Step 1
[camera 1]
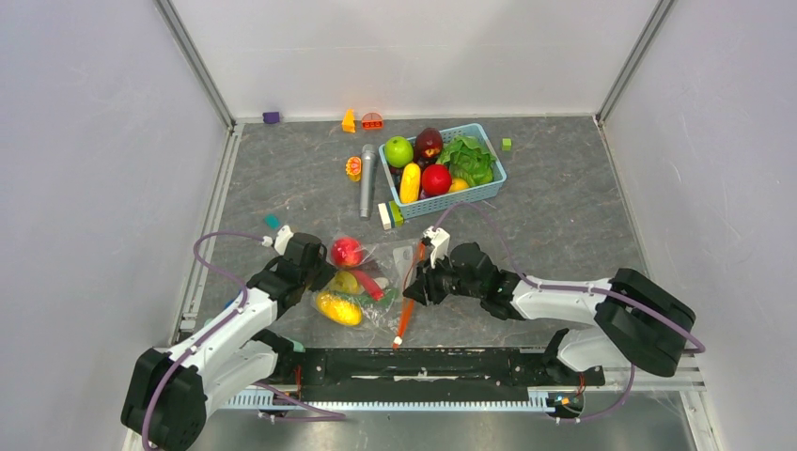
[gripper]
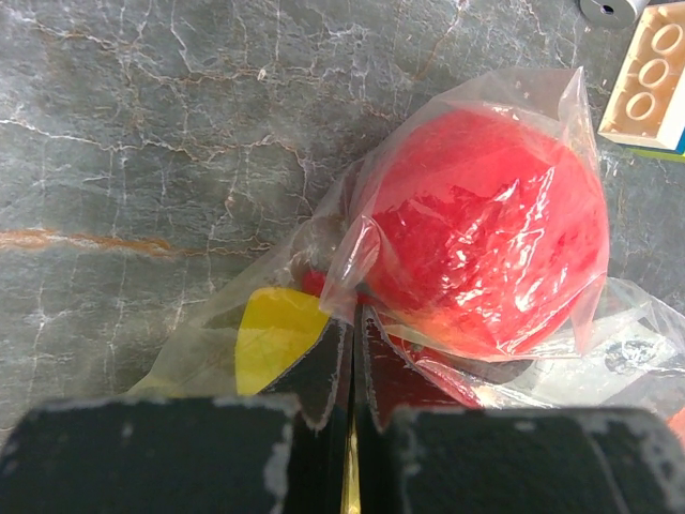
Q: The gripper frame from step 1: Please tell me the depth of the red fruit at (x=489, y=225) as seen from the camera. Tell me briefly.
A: Roughly 0.121 m from the viewpoint.
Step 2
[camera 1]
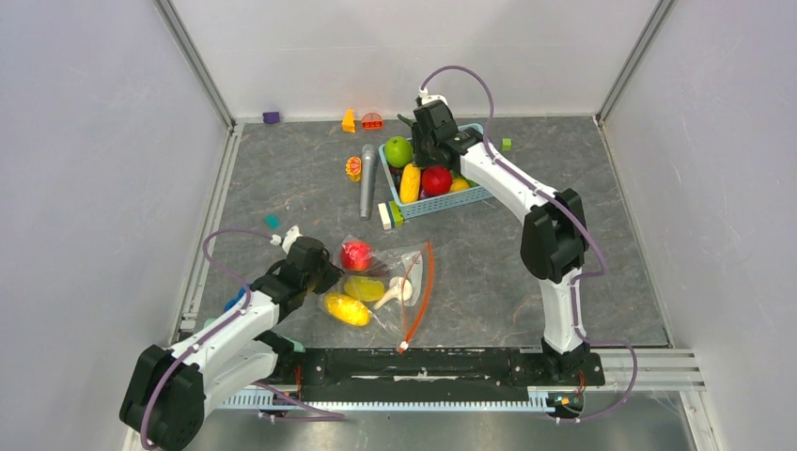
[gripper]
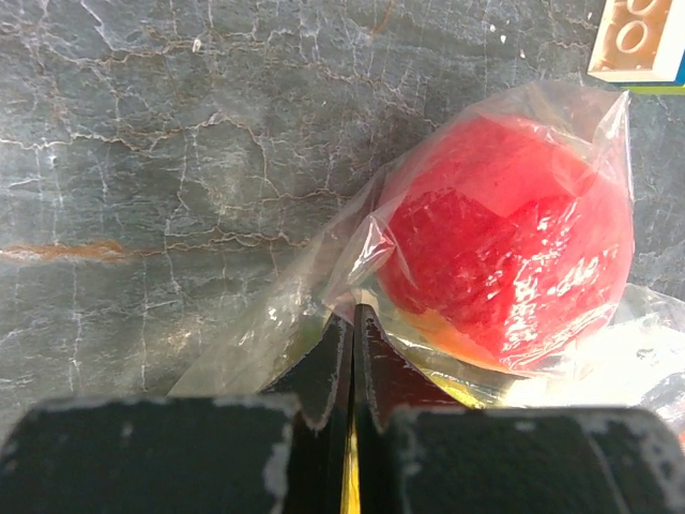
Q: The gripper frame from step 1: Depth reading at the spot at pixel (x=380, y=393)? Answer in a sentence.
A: It's about 0.081 m away.
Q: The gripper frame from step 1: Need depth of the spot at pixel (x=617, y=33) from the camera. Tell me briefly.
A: Roughly 0.219 m.
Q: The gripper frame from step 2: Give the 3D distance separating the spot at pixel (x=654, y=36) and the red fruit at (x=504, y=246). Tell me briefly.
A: Estimated: 0.149 m.
